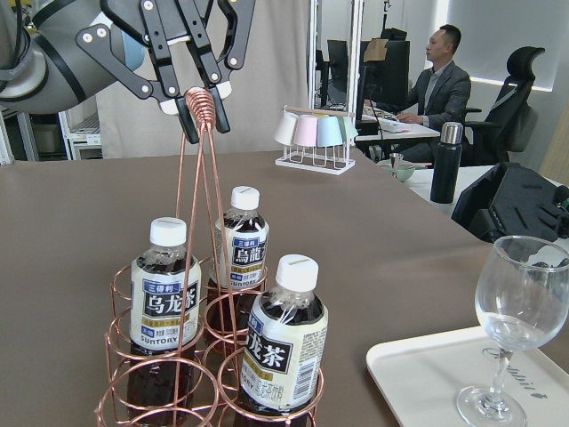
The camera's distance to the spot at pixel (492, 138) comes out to two thousand five hundred ninety-one millimetres.
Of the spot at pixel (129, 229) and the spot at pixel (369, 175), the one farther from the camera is the spot at pixel (369, 175).
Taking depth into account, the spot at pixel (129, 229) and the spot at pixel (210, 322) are four hundred seventy-four millimetres apart.
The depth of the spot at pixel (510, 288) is three hundred fifty-nine millimetres.
